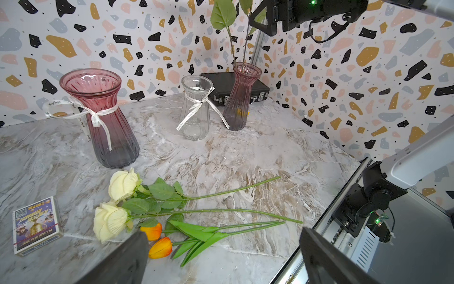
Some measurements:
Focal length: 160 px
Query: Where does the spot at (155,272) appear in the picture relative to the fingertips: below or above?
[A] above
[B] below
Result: [B]
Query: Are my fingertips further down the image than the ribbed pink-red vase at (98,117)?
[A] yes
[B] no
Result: [A]
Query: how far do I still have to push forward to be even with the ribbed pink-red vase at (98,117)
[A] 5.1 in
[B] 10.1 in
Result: [B]
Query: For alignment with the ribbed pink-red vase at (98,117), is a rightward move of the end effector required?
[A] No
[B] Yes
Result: [A]
